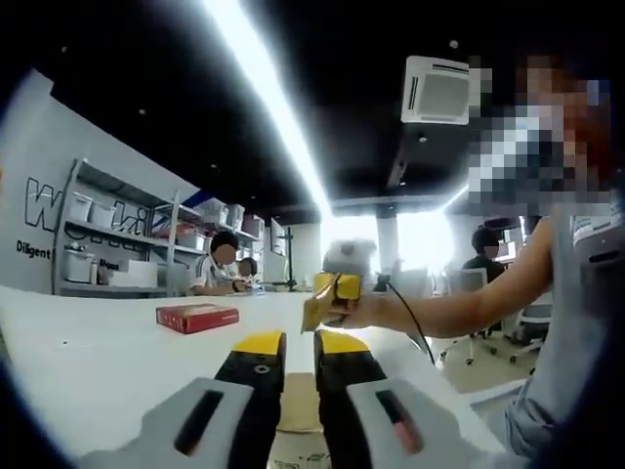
**Question:** Tell me which of the spot at <349, 169> and the spot at <384, 107> is more distant from the lens.
**Answer:** The spot at <349, 169>.

**Question:** Tell me which of the spot at <367, 239> and the spot at <329, 164> is more distant from the lens.
**Answer:** The spot at <329, 164>.

**Question:** Tell me which of the spot at <394, 182> and the spot at <165, 177> is more distant from the lens.
**Answer:** The spot at <394, 182>.

**Question:** distance from camera to the spot at <361, 119> in centimeters? Round it.
**Answer:** 231 cm.

**Question:** distance from the spot at <165, 177> to the spot at <361, 119> in centimeters? Round it.
**Answer:** 325 cm.

**Question:** How far do you reckon the spot at <367, 239> is from the spot at <349, 169> in centimeters? Round it.
**Answer:** 354 cm.

